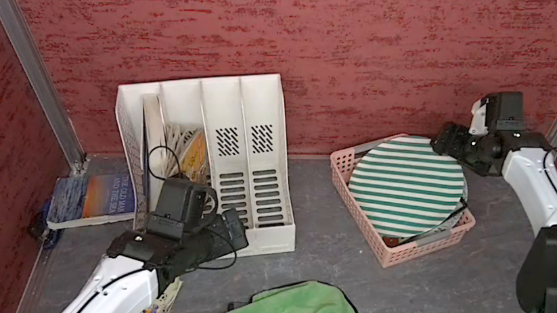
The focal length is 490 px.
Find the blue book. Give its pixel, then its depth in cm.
(69, 193), 113.4 cm
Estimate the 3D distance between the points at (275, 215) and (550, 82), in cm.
68.6
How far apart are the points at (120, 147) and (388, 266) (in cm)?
59.3
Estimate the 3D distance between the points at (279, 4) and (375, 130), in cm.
40.1
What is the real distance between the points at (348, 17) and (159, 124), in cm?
42.9
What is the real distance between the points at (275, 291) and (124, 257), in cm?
45.2
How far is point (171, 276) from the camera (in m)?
0.605
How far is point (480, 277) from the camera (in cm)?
102.0
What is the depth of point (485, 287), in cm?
100.1
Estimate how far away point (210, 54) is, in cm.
104.0
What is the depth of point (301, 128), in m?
1.212
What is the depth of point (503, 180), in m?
0.788
